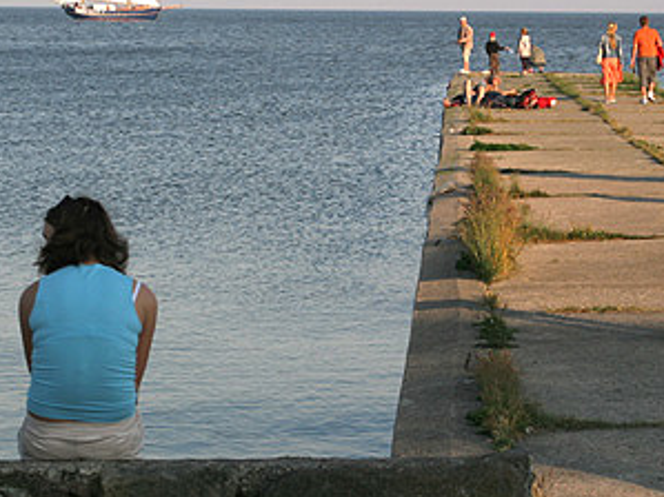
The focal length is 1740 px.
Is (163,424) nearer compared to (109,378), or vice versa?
(109,378)

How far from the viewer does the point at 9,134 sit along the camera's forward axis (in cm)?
3821

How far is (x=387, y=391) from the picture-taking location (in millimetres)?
11689

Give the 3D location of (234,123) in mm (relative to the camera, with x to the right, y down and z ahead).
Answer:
(-2342, -3006, 41483)

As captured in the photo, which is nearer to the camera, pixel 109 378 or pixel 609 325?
pixel 109 378

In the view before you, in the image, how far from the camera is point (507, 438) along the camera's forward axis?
800 cm

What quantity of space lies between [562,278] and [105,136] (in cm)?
2560

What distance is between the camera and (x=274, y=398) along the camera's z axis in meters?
11.6

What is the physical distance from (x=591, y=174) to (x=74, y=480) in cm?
1585

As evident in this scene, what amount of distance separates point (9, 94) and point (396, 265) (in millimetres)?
42174

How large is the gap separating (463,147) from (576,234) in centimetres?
1026

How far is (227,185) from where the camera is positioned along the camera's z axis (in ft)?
84.6

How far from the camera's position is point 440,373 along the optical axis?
9690 millimetres

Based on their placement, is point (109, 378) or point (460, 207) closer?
point (109, 378)

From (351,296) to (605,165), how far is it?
7.23m

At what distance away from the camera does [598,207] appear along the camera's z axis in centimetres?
1748

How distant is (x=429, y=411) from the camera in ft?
28.9

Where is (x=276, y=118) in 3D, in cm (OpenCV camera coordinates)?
(-138, -324, 4318)

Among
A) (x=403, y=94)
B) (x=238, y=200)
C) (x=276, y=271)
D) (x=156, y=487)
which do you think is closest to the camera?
(x=156, y=487)

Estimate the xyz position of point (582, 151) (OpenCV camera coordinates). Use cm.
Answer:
(348, -134, 2405)

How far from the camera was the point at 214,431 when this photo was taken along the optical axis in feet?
35.1

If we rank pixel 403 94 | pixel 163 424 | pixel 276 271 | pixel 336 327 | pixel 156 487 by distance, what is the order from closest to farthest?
pixel 156 487, pixel 163 424, pixel 336 327, pixel 276 271, pixel 403 94

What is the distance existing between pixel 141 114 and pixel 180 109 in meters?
2.24
